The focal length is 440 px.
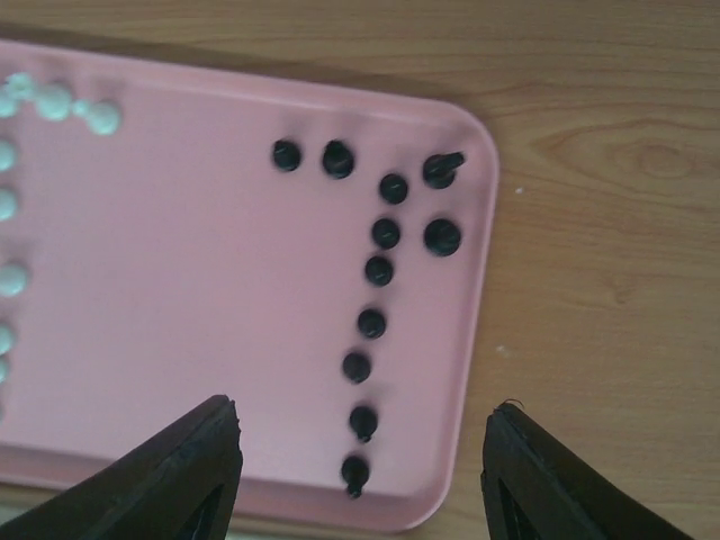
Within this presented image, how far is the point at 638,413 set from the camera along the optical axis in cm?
23.5

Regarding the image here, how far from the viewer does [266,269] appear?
230mm

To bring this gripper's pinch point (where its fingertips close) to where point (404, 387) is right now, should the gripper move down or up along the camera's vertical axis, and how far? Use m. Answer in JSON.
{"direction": "down", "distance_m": 0.028}

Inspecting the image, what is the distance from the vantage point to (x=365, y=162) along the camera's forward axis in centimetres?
22.8

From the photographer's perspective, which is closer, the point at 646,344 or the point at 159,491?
the point at 159,491

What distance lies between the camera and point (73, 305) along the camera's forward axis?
23.0 centimetres

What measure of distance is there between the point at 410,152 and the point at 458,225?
0.149 feet

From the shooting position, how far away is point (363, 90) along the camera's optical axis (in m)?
0.217

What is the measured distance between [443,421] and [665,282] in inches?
5.49

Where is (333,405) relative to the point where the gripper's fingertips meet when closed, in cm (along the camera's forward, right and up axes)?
(13.7, -1.5, -3.8)

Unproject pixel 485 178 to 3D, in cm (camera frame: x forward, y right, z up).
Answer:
(22.5, 6.4, 4.7)

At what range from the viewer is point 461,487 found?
9.31 inches

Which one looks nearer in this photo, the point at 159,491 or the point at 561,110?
the point at 159,491

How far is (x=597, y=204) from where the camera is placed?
23.2cm

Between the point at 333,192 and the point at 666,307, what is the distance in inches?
7.39

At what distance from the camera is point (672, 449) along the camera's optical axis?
0.236 m

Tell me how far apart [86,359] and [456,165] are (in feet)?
0.705

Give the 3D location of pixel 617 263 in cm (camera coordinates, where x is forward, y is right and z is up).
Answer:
(23.3, 13.7, 0.3)

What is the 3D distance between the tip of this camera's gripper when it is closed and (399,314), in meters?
0.138

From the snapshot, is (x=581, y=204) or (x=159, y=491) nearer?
(x=159, y=491)

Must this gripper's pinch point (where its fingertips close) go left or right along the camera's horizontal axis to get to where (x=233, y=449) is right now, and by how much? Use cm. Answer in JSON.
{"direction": "left", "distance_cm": 2.7}

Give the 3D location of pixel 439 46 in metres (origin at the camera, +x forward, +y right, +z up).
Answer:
(0.229, 0.041, 0.116)

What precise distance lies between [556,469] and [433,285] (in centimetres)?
16.9

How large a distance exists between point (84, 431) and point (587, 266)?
0.282 meters

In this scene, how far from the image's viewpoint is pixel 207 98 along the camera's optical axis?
0.226 metres
